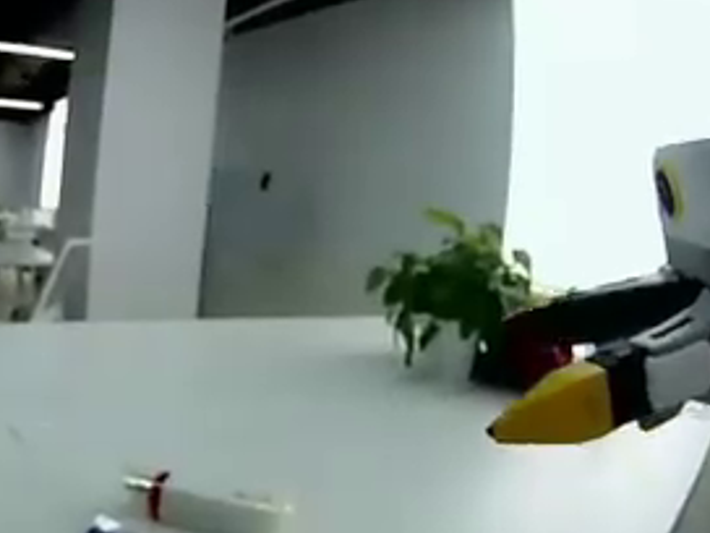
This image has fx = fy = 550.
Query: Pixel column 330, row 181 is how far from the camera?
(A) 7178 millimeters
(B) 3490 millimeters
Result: B
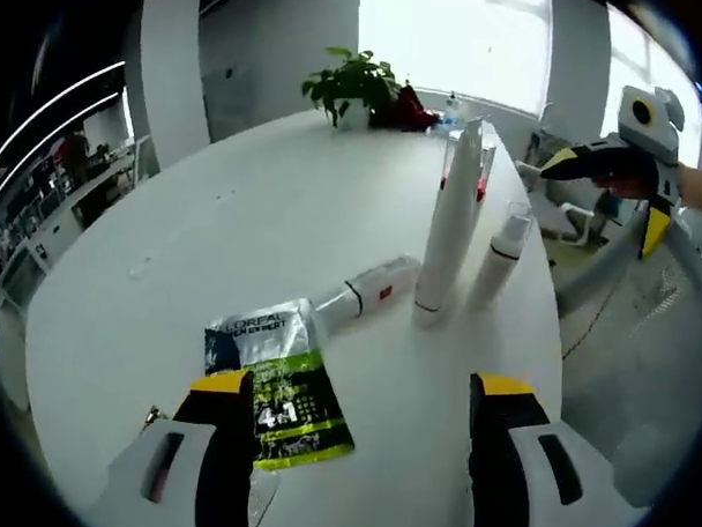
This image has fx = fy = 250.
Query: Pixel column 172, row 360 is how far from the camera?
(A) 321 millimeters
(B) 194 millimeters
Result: B
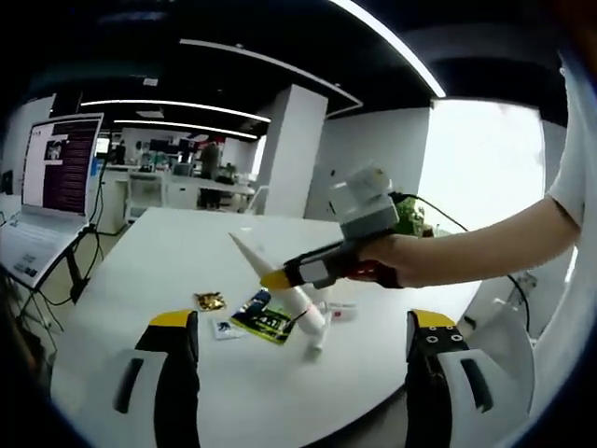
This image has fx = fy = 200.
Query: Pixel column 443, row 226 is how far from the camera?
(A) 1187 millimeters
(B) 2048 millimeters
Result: B
